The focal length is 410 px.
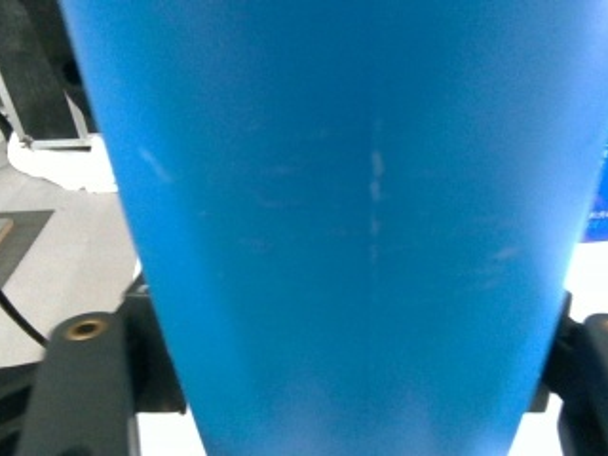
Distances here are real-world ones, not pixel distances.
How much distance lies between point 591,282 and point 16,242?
1.661 m

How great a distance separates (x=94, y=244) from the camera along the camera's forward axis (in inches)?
55.87

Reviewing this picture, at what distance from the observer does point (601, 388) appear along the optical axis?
0.064m

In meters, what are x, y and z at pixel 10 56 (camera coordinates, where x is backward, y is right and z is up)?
(-1.664, -1.226, 0.719)

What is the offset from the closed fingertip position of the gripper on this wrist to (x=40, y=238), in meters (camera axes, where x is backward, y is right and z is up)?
(-1.327, -0.950, -0.031)

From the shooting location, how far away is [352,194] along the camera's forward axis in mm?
41

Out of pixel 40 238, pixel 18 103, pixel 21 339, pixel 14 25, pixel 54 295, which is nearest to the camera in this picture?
pixel 21 339

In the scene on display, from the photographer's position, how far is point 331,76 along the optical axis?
3.5 centimetres

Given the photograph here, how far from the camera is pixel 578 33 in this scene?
0.037m

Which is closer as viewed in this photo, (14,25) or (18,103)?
(14,25)

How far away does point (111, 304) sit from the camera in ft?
3.887

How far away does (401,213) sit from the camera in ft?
0.140

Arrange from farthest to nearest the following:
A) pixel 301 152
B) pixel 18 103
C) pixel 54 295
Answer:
pixel 18 103 > pixel 54 295 > pixel 301 152

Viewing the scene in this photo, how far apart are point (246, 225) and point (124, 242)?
1.521 meters

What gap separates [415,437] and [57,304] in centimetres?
135.3

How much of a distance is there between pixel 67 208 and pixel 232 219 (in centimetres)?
182.3

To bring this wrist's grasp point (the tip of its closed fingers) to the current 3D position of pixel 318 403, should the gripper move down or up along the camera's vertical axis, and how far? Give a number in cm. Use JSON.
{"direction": "down", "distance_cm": 1.9}

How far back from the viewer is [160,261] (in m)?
0.052

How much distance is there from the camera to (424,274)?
4.7cm

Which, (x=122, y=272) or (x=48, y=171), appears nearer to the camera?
(x=122, y=272)

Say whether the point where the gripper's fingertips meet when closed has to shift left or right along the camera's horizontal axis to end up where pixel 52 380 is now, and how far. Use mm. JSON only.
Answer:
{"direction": "left", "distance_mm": 42}

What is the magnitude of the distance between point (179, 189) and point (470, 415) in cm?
5.5

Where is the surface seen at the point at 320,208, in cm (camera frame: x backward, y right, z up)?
(-4.2, 0.2, 0.2)

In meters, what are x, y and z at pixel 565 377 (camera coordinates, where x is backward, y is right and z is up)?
(-0.078, 0.049, -0.028)

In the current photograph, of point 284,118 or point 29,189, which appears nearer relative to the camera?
point 284,118

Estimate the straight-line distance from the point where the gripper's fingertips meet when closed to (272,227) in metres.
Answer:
0.070

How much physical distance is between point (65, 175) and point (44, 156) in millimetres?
216
